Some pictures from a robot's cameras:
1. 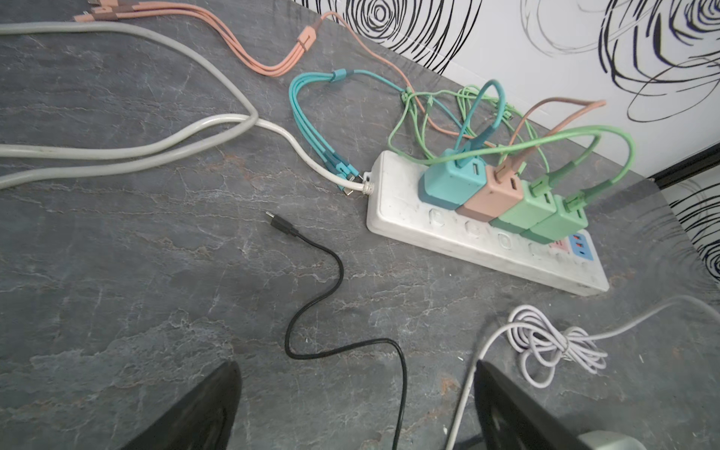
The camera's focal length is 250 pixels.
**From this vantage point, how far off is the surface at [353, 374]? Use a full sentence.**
Relative to the camera, the surface at [353, 374] sits at a depth of 18.5 centimetres.

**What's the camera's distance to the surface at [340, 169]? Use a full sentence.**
The surface at [340, 169] lies at roughly 25.4 centimetres from the camera.

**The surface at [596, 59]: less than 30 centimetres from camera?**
no

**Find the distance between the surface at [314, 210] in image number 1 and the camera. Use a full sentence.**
From the lens, the surface at [314, 210] in image number 1 is about 23.1 centimetres away.

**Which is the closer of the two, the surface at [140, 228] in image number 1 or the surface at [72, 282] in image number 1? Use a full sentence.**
Out of the surface at [140, 228] in image number 1 and the surface at [72, 282] in image number 1, closest to the camera is the surface at [72, 282] in image number 1.

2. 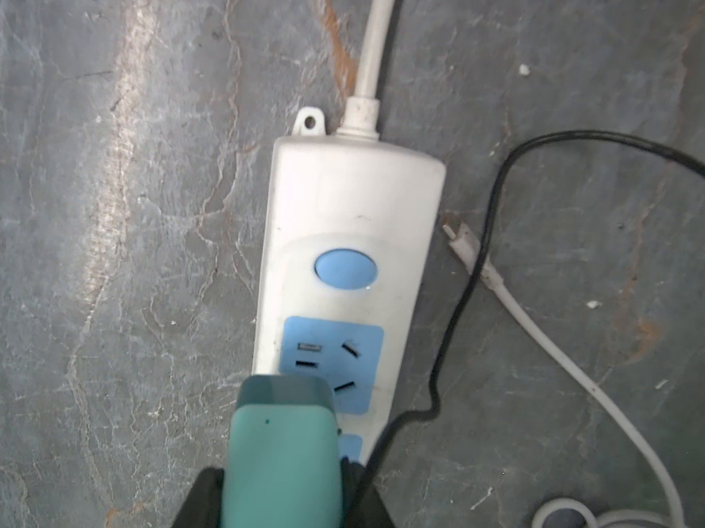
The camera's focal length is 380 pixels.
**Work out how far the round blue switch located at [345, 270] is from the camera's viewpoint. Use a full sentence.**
The camera sees the round blue switch located at [345, 270] at a depth of 12.4 centimetres.

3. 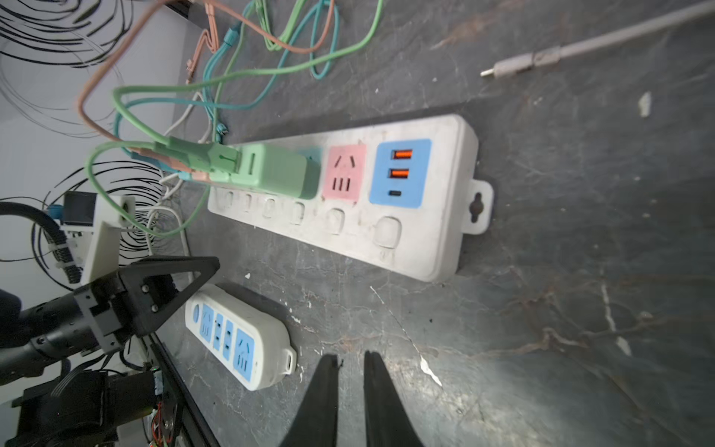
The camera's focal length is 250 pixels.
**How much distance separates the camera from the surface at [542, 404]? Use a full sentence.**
The distance between the lens and the surface at [542, 404] is 11.0 centimetres.

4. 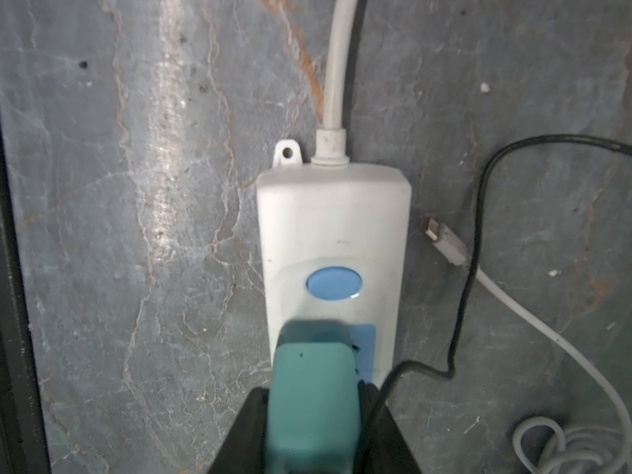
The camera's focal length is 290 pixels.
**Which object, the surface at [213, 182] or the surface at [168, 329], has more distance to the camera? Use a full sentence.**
Between the surface at [168, 329] and the surface at [213, 182], the one that lies farther from the camera is the surface at [168, 329].

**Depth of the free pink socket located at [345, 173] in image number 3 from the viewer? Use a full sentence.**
Looking through the camera, the free pink socket located at [345, 173] in image number 3 is about 16.3 centimetres away.

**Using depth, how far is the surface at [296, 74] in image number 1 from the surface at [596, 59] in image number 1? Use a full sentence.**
The 3D distance between the surface at [296, 74] in image number 1 and the surface at [596, 59] in image number 1 comes to 51.3 centimetres.

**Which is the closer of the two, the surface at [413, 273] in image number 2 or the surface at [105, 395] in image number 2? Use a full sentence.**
The nearer to the camera, of the surface at [413, 273] in image number 2 and the surface at [105, 395] in image number 2, is the surface at [413, 273] in image number 2.

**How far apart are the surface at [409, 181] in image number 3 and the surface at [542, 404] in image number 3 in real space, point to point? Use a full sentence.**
The surface at [409, 181] in image number 3 and the surface at [542, 404] in image number 3 sit about 11.1 centimetres from each other.

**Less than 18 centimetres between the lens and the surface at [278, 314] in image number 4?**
yes

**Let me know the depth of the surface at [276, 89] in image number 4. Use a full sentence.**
The camera sees the surface at [276, 89] in image number 4 at a depth of 10.6 centimetres.

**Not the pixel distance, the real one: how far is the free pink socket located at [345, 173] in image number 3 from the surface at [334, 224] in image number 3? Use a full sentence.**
Measured in 3D, the distance from the free pink socket located at [345, 173] in image number 3 to the surface at [334, 224] in image number 3 is 3.2 centimetres.

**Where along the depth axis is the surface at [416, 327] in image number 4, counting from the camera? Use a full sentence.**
The surface at [416, 327] in image number 4 is at a depth of 15.2 centimetres.

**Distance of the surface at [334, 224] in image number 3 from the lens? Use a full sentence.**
The camera's distance to the surface at [334, 224] in image number 3 comes out to 16.4 centimetres.

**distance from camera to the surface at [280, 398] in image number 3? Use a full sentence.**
The surface at [280, 398] in image number 3 lies at roughly 22.7 centimetres from the camera.

